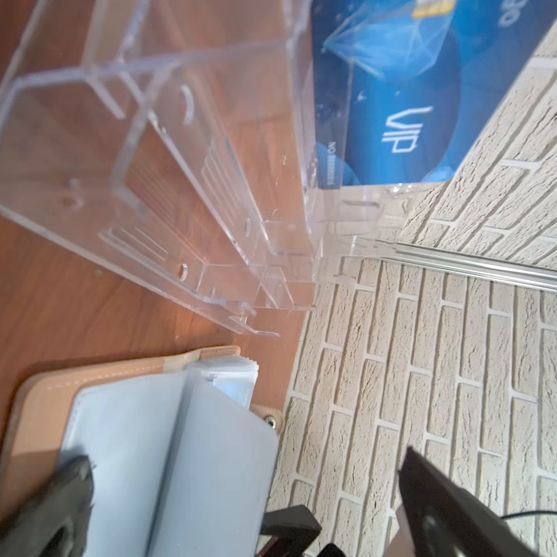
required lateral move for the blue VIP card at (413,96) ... right
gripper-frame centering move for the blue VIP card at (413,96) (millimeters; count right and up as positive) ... [49, 93]
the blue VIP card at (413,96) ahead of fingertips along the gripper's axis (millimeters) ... 44
